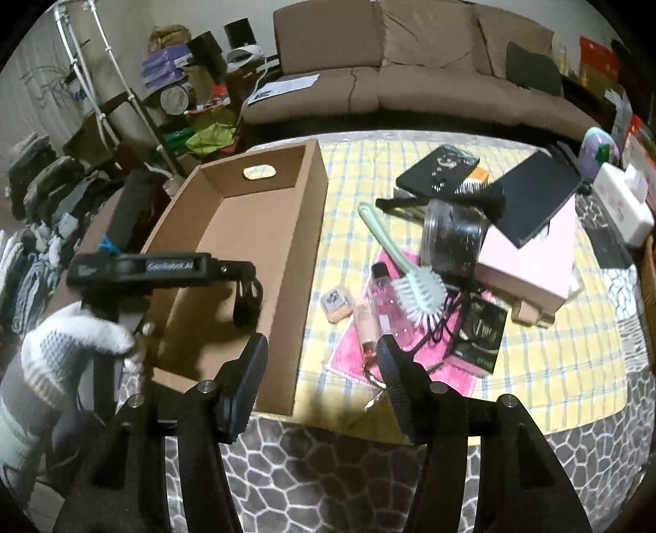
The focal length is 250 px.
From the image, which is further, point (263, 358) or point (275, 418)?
point (275, 418)

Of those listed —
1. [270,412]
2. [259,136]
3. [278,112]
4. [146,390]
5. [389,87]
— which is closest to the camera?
[270,412]

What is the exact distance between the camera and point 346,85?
0.81 metres

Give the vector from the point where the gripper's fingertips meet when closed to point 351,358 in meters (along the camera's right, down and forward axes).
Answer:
(0.028, 0.050, 0.114)

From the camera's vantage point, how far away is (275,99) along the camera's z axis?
872 mm

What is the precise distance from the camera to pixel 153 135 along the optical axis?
2.948 ft

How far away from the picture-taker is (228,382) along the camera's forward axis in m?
0.08

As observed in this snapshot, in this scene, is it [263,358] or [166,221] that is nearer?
[263,358]

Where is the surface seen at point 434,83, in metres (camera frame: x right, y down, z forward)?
(0.454, -0.763, 0.732)

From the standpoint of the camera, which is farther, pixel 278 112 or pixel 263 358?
pixel 278 112

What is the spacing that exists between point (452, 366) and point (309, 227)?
0.22 m

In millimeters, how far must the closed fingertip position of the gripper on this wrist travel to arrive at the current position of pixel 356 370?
127

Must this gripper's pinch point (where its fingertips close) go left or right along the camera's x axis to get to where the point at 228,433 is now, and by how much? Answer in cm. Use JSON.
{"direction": "left", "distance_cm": 3.1}

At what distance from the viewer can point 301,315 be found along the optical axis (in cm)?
26.8

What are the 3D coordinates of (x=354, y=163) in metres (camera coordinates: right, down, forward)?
(0.059, -0.202, 0.436)

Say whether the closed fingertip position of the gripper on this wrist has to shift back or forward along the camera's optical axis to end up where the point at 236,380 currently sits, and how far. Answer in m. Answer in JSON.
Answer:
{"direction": "back", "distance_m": 0.047}

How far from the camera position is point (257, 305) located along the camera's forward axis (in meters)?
0.30

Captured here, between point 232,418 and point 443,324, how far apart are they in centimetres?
21.2

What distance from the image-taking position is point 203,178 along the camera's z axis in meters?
0.40

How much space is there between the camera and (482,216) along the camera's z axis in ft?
0.70

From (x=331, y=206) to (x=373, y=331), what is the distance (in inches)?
8.48

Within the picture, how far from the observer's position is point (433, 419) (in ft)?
0.20

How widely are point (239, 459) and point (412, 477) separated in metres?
0.18

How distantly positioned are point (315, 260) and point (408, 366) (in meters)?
0.24

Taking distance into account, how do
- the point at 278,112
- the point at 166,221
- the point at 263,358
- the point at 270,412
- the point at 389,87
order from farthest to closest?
the point at 278,112
the point at 389,87
the point at 166,221
the point at 270,412
the point at 263,358

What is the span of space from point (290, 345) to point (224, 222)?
0.921 feet

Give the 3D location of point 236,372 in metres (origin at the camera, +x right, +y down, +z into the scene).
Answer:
(-0.033, 0.038, 0.086)
